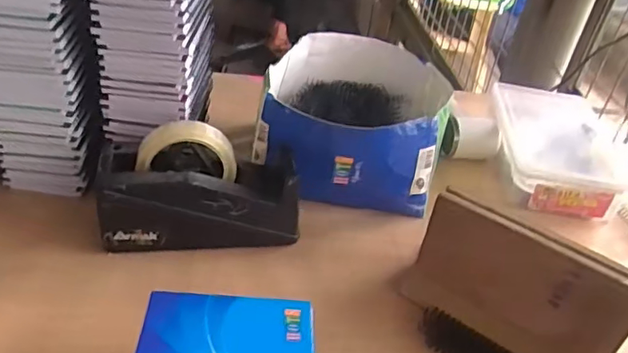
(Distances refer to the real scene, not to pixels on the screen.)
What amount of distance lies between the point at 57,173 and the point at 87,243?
10.0 centimetres

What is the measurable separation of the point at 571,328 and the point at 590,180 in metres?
0.269

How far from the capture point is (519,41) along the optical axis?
1.108m

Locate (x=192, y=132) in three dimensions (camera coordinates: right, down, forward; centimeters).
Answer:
(-12.4, -4.5, 56.3)

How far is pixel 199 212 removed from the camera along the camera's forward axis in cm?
57.8

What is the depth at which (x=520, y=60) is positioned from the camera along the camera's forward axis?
3.604 feet

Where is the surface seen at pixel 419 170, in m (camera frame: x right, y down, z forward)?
(0.125, -0.007, 0.660)

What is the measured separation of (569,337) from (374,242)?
0.768 ft

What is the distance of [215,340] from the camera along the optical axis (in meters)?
0.436

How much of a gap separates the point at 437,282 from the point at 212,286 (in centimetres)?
23.8

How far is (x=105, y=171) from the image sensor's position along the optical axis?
0.557m

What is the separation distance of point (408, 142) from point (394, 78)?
210 mm

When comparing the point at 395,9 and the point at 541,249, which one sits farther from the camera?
the point at 395,9

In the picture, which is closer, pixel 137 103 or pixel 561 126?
pixel 137 103

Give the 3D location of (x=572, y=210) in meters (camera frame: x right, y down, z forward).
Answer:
(0.353, 0.046, 0.755)

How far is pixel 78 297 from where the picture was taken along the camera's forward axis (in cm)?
54.1

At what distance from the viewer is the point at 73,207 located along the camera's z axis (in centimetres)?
65.1

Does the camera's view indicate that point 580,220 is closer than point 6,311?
No

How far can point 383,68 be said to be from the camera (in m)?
0.808

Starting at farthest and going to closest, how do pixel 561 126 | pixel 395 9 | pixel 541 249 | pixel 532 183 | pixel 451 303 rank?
pixel 395 9 > pixel 561 126 > pixel 532 183 > pixel 451 303 > pixel 541 249

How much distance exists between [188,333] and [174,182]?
0.565ft

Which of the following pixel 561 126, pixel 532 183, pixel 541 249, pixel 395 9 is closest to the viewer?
pixel 541 249

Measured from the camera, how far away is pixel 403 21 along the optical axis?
2.081m
